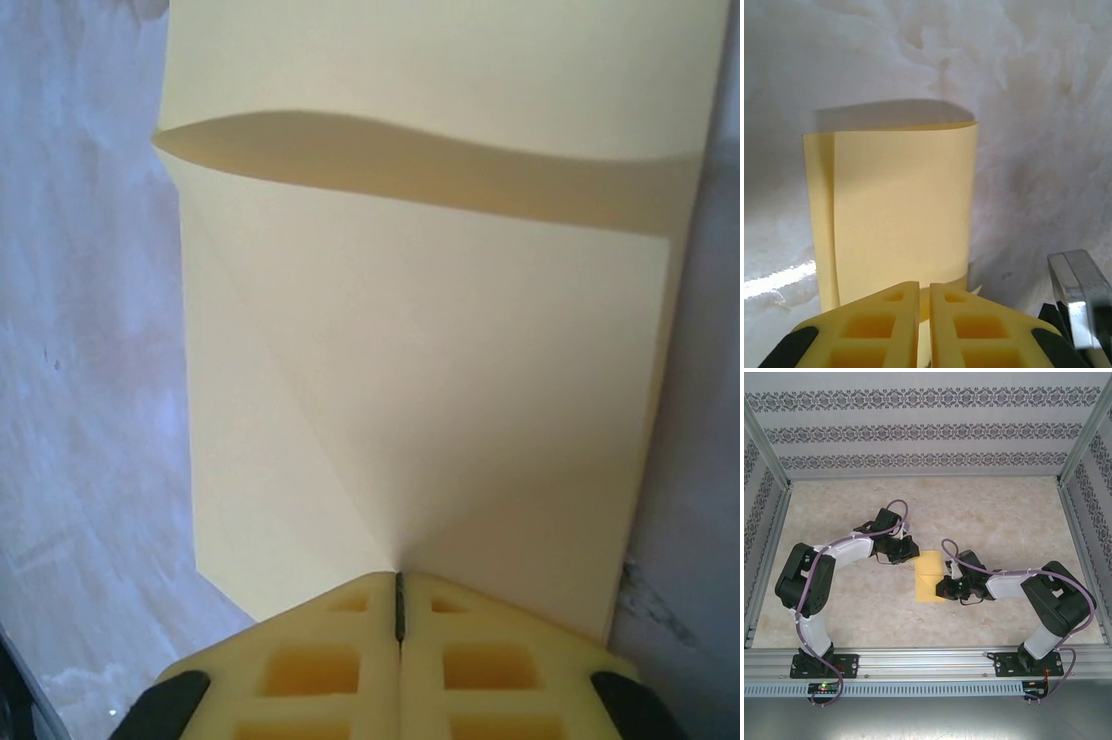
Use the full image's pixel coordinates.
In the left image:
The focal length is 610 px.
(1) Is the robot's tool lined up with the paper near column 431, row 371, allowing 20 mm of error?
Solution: No
